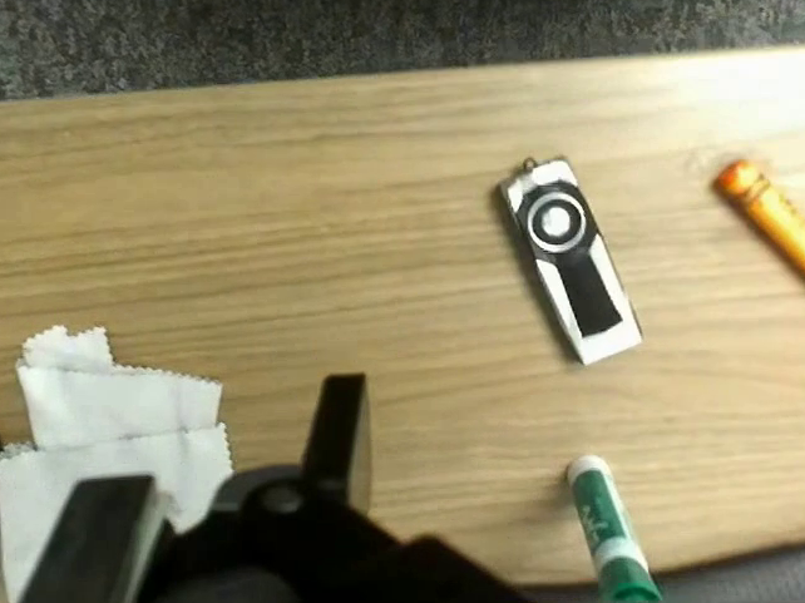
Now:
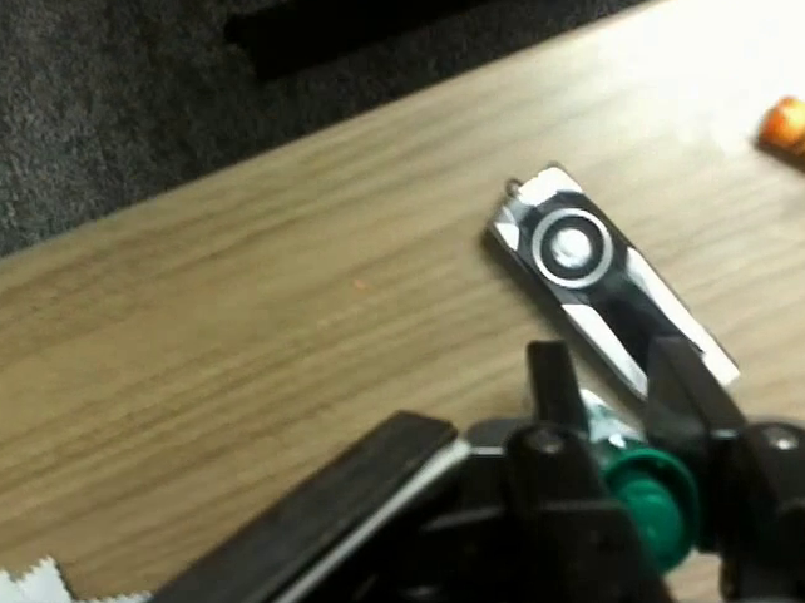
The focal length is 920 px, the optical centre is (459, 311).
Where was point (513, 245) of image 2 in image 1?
[515, 207]
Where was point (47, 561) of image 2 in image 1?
[99, 328]
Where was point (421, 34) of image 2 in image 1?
out of view
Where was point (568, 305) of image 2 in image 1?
[540, 260]
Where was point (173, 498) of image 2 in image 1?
[208, 311]
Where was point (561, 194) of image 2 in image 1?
[560, 182]
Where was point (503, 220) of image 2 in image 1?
[514, 185]
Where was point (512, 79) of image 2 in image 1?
[553, 81]
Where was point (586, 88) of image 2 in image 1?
[605, 104]
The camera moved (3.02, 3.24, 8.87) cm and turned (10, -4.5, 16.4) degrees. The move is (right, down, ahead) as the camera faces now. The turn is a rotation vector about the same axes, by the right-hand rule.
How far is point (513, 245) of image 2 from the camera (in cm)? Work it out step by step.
In image 1: (515, 207)
Lens distortion: small
With the camera's turn undone = (515, 207) rotated by (-10, 4.5, -16.4) degrees = (578, 344)
Parallax in y = 344 - 245 = 99 px
Pixels from centre = 344 - 311 = 33 px
Depth = (focal length × move down - pixels from centre × move ahead) / parallax = (920 × 3.24 - 33 × 8.87) / 99 = (2980.8 - 292.71) / 99 = 2688.09 / 99 = 27.2 cm
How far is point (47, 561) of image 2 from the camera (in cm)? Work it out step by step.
In image 1: (99, 328)
Lens distortion: small
With the camera's turn undone = (99, 328) rotated by (-10, 4.5, -16.4) degrees = (213, 578)
Parallax in x = 213 - 47 = 166 px
Pixels from centre = 213 - 459 = -246 px
Depth = (focal length × move right - pixels from centre × move ahead) / parallax = (920 × 3.02 - (-246) × 8.87) / 166 = (2778.4 - (-2182.02)) / 166 = 4960.42 / 166 = 29.9 cm
